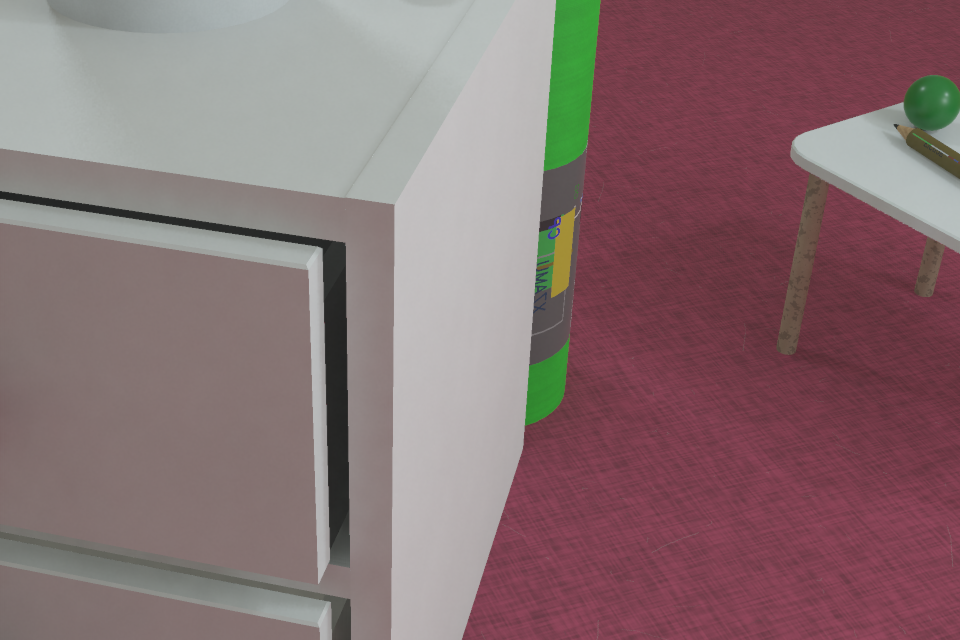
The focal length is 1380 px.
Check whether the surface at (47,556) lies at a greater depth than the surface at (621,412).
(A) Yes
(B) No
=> (B) No
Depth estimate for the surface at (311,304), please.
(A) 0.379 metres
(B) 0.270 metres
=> (A) 0.379 metres
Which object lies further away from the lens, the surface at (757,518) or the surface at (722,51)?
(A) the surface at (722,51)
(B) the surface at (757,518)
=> (A) the surface at (722,51)
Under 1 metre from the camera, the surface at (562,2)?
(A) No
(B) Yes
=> (B) Yes
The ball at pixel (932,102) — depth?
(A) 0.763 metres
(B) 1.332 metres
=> (A) 0.763 metres
